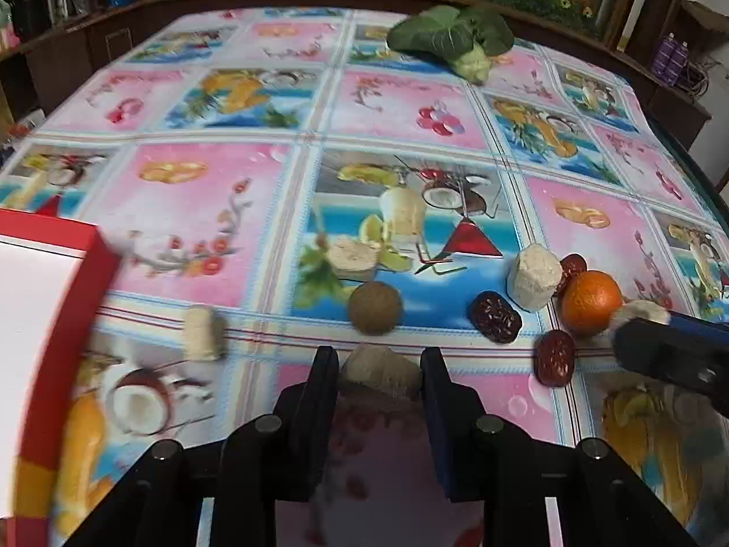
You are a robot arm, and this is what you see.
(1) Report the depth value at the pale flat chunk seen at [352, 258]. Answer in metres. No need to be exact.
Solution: About 0.16 metres.
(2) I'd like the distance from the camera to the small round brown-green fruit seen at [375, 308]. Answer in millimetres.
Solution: About 149 millimetres.
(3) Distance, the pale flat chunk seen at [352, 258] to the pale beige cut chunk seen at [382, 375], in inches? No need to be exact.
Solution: About 3 inches.
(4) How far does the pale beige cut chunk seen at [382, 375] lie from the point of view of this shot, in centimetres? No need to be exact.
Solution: About 11 centimetres.
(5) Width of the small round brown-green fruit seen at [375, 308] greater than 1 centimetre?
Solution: Yes.
